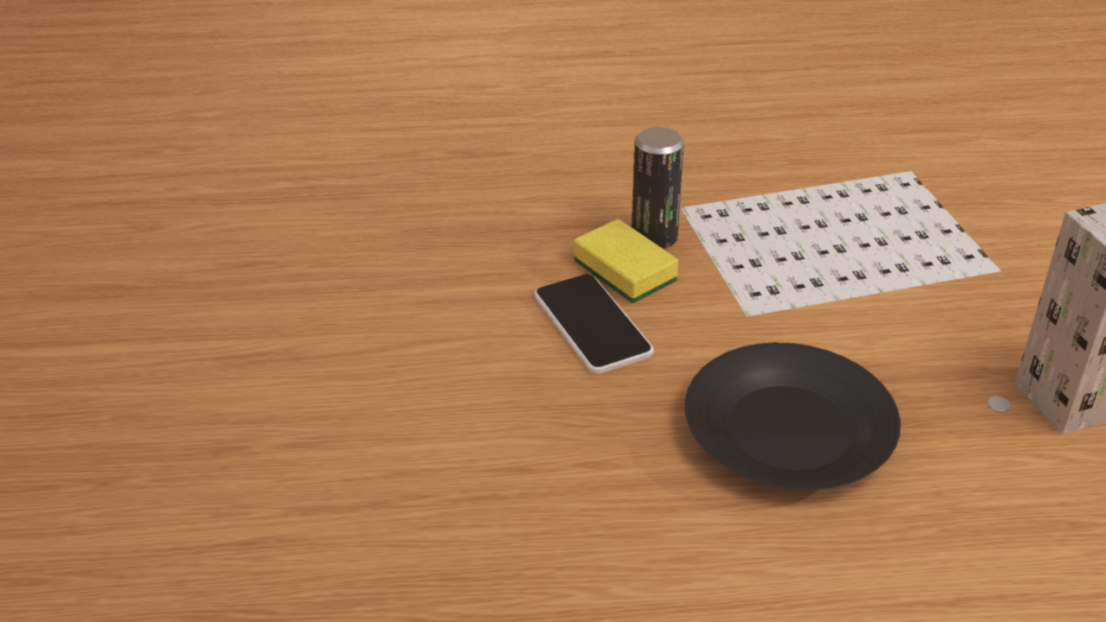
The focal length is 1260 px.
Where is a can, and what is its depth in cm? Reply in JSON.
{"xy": [657, 185], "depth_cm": 135.5}
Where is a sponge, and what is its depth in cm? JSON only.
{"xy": [626, 260], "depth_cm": 135.2}
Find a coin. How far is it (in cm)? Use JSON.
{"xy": [999, 404], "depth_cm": 121.1}
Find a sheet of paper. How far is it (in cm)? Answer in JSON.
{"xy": [835, 243], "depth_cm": 142.3}
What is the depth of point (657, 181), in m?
1.353
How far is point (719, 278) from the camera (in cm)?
137.4
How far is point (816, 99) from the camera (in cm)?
167.8
